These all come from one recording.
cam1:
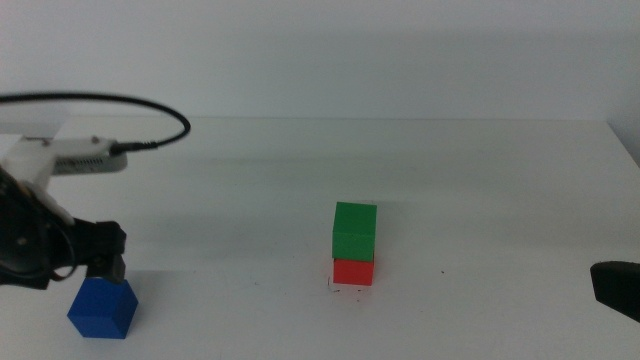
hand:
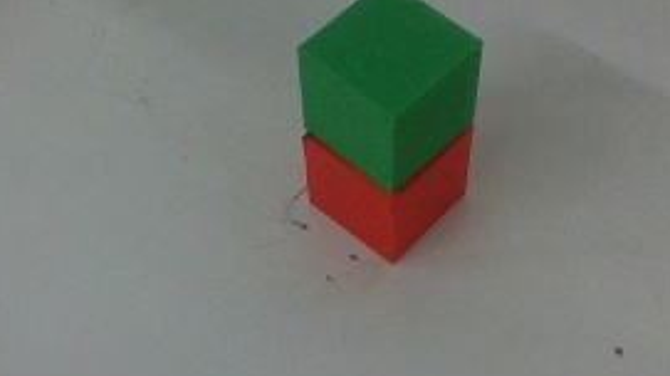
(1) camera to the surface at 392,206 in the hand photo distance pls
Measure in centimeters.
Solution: 45.0 centimeters
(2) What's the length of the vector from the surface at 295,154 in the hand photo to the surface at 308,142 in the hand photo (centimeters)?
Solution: 5.9 centimeters
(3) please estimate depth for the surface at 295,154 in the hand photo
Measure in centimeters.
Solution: 52.1 centimeters
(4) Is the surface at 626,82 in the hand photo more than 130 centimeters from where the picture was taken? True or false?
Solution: false
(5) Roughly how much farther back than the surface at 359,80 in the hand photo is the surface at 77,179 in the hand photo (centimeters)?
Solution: 10.3 centimeters
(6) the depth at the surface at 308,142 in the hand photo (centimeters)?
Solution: 46.3 centimeters
